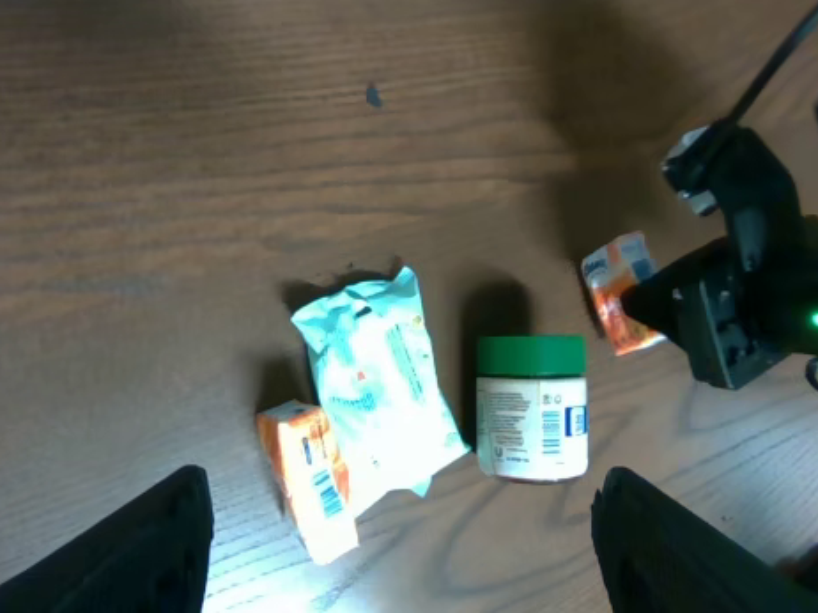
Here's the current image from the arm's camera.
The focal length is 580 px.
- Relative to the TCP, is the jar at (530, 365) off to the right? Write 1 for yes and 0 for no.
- 1
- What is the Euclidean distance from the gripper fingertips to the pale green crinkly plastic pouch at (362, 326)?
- 9.2 in, roughly.
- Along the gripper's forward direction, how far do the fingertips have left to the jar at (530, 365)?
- 8.2 in from the fingertips.
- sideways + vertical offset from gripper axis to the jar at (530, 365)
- It's 3.0 in right and 4.3 in down in the gripper's frame.
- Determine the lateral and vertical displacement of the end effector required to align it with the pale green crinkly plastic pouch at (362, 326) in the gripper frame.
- You'd move 0.8 in left and 3.5 in down.
